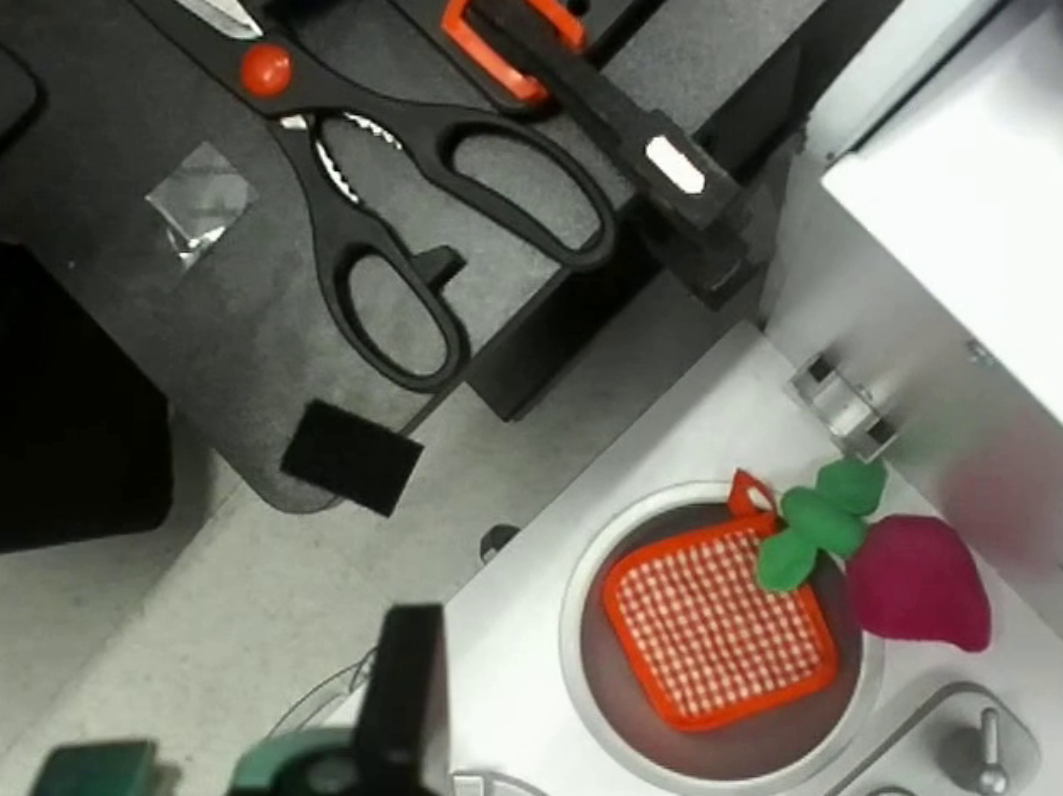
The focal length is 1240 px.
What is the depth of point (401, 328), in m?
0.391
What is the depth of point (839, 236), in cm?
27.7
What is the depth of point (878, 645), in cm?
61.6
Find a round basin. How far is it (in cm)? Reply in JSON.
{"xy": [732, 759], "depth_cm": 63.5}
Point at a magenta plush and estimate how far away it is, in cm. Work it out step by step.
Position in the image: (917, 582)
Opposite edges: (846, 569), (985, 589)
Size in pixels = √((985 − 846)² + (589 − 569)²) = 140 px
Real size ≈ 6.5 cm
Depth = focal length × real size / size in pixels = 1240 × 6.5 / 140 = 57.6 cm
